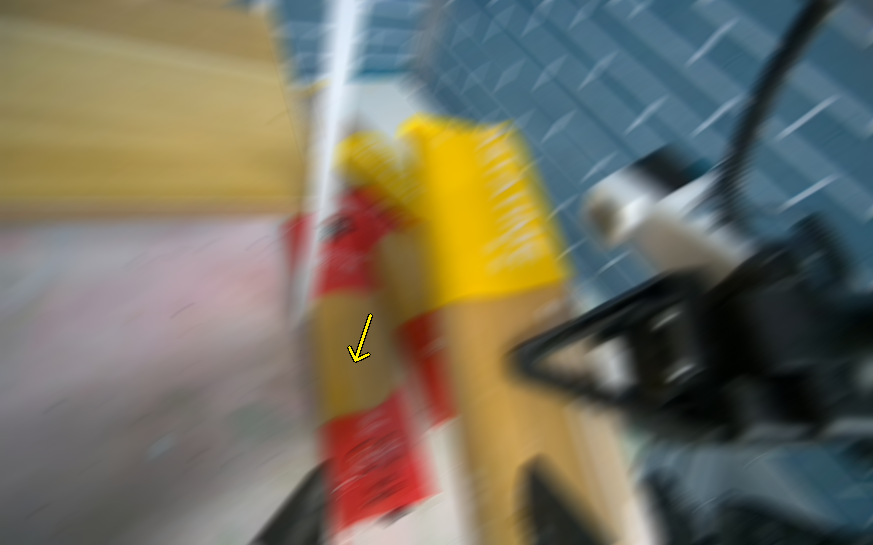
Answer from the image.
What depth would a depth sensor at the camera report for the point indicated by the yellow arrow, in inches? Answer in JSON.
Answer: {"result_in": 10.7}
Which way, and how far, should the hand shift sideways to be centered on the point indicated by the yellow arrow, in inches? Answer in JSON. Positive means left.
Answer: {"left_in": 2.5}
